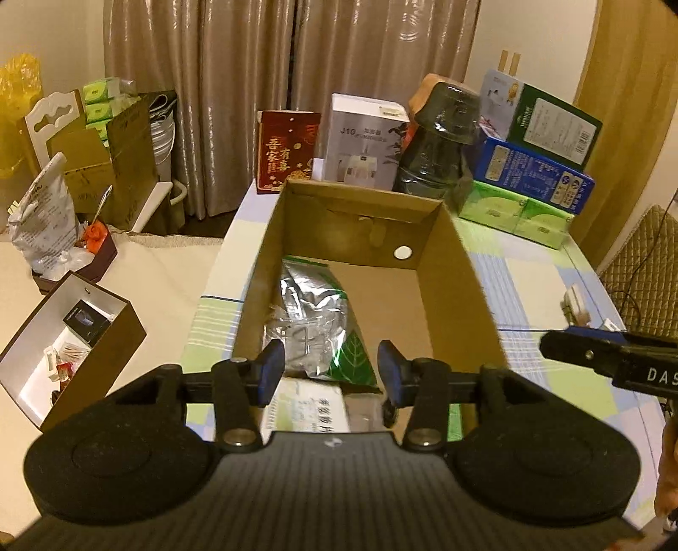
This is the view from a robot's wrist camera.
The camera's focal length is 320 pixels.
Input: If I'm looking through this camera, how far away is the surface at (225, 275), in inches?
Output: 16.9 inches
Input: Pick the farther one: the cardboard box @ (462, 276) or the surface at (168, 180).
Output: The surface at (168, 180)
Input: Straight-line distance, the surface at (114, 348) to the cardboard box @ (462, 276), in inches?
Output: 24.8 inches
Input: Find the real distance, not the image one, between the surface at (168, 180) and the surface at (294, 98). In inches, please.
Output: 28.7 inches
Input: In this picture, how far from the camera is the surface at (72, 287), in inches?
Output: 22.8 inches
